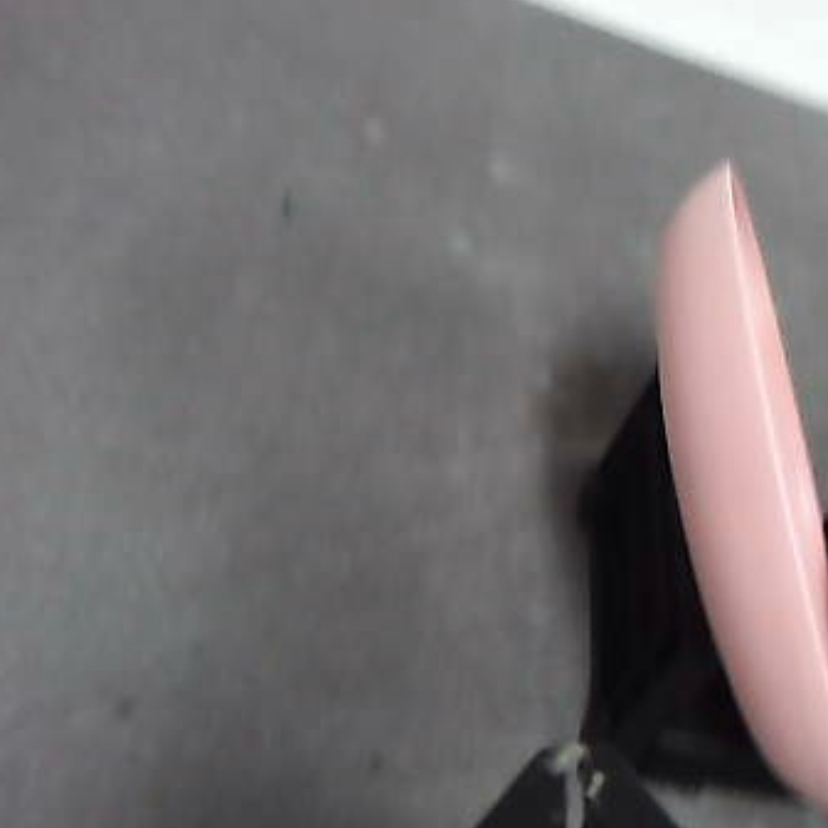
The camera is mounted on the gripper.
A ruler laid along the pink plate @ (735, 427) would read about 0.162 m.
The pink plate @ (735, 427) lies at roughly 0.259 m from the camera.
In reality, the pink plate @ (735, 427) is 0.031 m wide.
